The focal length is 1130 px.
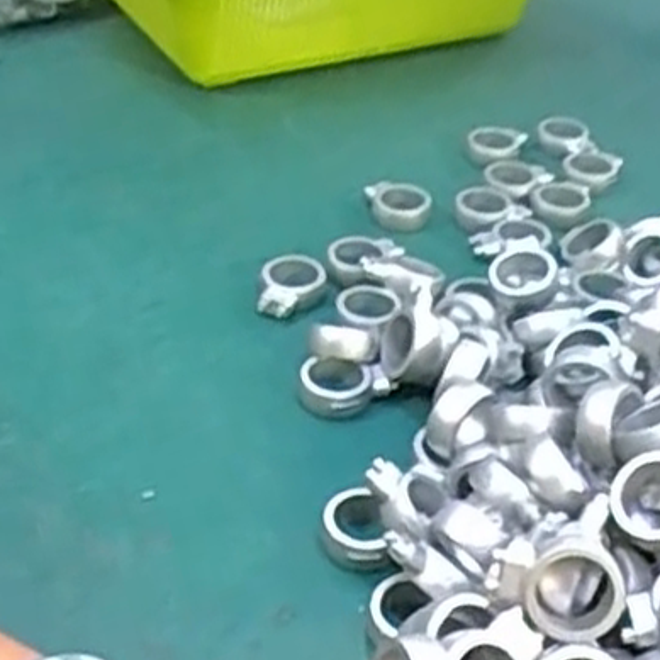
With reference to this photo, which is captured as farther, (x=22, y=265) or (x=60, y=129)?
(x=60, y=129)

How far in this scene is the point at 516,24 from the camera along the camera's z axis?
669mm

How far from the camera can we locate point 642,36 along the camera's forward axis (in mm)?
667

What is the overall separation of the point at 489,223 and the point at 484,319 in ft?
0.29

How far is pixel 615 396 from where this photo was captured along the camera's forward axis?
1.073 ft

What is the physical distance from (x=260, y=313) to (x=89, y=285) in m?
0.07

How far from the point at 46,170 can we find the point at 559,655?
1.120ft

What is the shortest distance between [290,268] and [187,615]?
0.561ft

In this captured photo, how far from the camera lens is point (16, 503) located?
0.35 m

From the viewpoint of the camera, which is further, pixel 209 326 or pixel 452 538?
pixel 209 326

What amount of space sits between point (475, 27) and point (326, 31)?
0.10 metres

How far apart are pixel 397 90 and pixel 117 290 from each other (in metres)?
0.24

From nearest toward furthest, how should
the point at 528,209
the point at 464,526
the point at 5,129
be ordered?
the point at 464,526 → the point at 528,209 → the point at 5,129

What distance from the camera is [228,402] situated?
39.5cm

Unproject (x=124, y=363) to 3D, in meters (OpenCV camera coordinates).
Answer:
(-0.075, 0.012, 0.411)

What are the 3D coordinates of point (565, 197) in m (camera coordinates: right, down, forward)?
(0.107, -0.060, 0.512)

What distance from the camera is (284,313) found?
0.44 meters

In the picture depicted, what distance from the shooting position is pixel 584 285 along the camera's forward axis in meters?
0.46

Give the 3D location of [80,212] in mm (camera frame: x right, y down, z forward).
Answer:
(-109, -51, 492)

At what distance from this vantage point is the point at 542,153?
557 mm

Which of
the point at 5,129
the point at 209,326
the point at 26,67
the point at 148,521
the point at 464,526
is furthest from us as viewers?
the point at 26,67

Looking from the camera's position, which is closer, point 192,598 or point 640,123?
point 192,598

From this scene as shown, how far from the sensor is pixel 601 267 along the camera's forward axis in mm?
462
